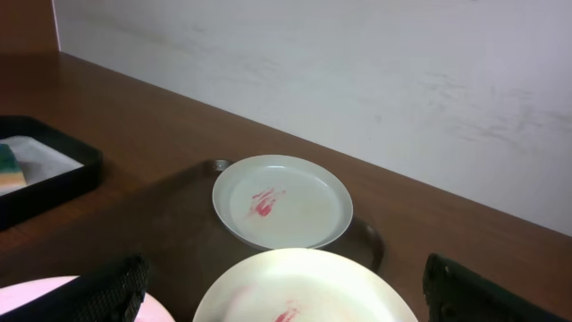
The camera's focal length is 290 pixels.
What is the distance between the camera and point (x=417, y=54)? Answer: 0.515 metres
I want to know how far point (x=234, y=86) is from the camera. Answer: 0.691 metres
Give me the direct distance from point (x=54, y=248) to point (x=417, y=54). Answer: 0.591 metres
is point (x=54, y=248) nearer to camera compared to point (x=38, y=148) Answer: yes
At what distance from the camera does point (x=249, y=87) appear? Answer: 0.674 metres
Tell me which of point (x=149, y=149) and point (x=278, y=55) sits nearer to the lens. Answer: point (x=149, y=149)
